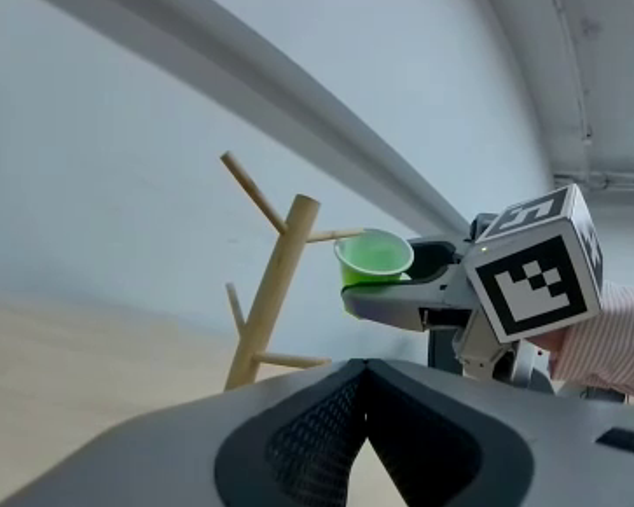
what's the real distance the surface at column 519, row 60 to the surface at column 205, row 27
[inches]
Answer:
About 93.7 inches apart.
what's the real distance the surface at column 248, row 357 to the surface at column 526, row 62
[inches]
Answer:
About 106.4 inches apart.
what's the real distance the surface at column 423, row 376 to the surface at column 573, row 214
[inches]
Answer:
About 4.5 inches apart.
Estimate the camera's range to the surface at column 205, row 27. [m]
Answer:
Estimated at 0.558 metres.
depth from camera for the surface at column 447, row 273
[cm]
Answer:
18.5 centimetres.
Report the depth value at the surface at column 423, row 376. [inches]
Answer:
I'd estimate 3.5 inches.
